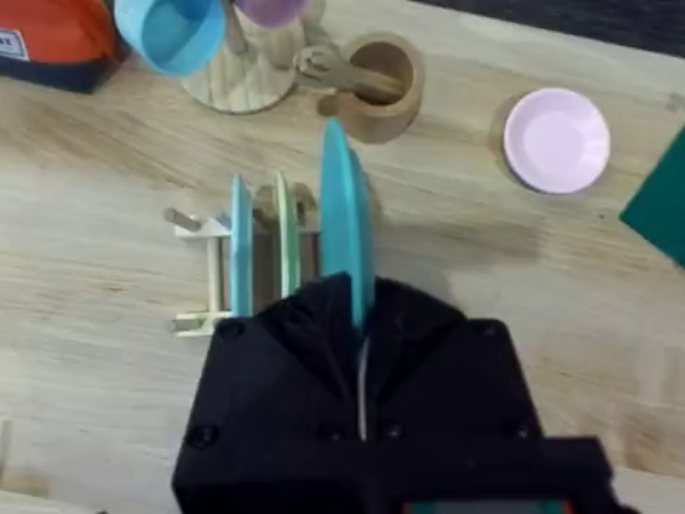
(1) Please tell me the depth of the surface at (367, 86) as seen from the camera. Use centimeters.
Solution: ~33.6 centimetres
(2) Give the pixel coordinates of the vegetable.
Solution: No vegetable in view, so I can't say.
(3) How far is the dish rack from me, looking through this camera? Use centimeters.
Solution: ~26.8 centimetres
